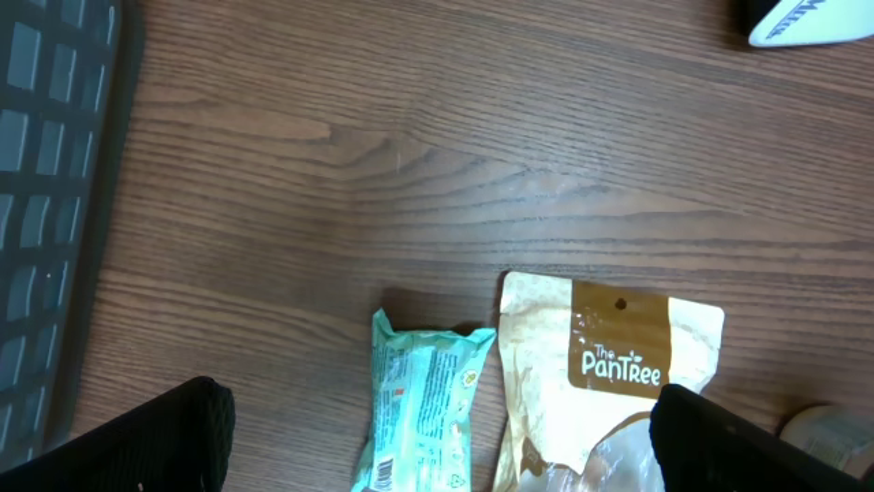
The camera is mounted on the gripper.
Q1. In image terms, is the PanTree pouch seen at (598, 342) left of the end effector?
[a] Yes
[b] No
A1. [b]

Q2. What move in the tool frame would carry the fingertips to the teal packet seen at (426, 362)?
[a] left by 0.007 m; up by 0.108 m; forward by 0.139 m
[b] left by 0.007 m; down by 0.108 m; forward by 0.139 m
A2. [b]

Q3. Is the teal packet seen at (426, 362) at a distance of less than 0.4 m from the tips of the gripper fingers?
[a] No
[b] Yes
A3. [b]

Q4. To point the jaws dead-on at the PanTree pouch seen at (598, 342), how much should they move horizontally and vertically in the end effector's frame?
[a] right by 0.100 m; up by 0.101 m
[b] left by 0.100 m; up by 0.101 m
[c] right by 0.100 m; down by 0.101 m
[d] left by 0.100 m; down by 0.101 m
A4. [c]

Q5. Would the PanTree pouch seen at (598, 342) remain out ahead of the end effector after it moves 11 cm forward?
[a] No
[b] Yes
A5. [b]

